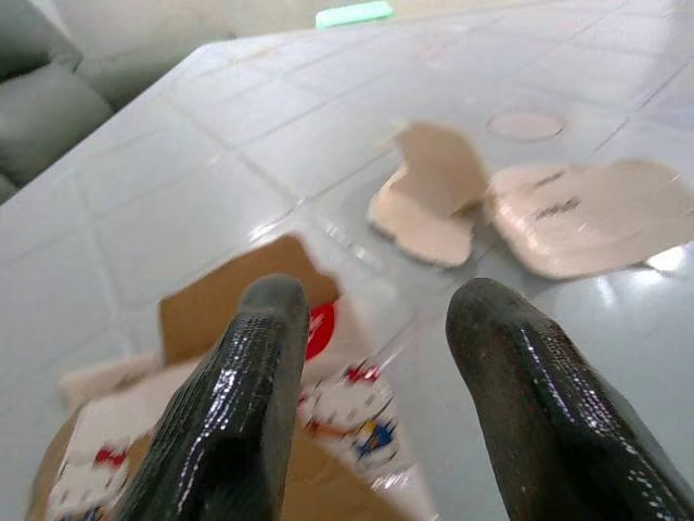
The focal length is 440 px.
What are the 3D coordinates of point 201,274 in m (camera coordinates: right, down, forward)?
(-0.074, 0.006, 0.220)

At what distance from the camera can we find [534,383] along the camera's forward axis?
0.07 m

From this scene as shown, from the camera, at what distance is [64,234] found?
0.911 ft

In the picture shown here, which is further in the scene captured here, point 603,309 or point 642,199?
point 642,199

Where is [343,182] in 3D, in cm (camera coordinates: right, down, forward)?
(-0.3, -4.8, 27.0)

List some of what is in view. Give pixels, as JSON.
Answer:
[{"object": "wrapper", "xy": [218, 309]}]

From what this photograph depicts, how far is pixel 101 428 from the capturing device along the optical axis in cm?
15.5

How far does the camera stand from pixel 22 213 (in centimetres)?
31.3

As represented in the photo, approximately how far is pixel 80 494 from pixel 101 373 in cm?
5.0

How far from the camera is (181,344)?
0.574ft

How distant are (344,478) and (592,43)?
0.45m

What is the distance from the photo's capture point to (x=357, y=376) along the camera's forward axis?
154 millimetres

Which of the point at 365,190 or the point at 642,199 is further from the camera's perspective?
the point at 365,190

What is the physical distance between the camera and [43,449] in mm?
152

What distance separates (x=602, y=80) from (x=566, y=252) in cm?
22.2

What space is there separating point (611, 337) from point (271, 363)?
0.14m

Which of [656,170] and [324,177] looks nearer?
[656,170]

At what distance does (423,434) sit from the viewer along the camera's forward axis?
13.3cm
